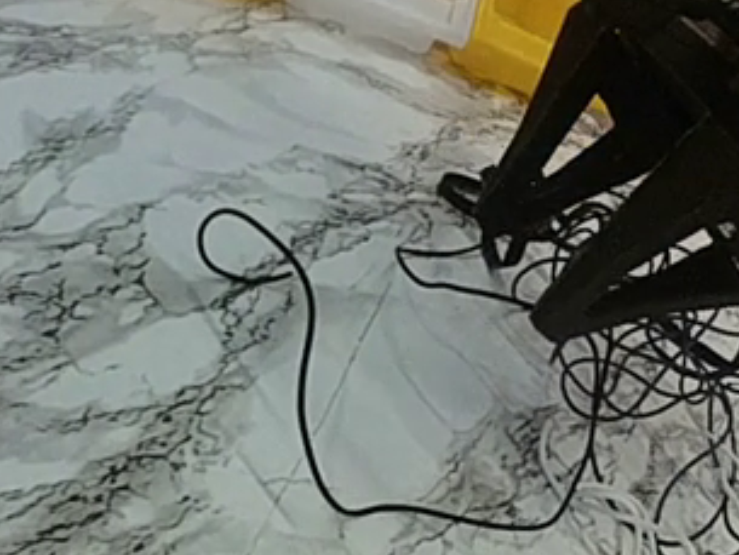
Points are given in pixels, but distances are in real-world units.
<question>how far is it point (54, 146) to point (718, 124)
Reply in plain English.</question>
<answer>About 235 millimeters, straight-line.</answer>
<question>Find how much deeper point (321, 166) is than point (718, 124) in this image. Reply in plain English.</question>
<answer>The gap is 178 millimeters.</answer>
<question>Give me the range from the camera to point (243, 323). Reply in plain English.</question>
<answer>Depth: 278 millimeters.</answer>
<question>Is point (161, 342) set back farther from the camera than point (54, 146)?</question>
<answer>no</answer>
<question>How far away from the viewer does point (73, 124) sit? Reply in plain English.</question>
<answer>About 313 millimeters from the camera.</answer>
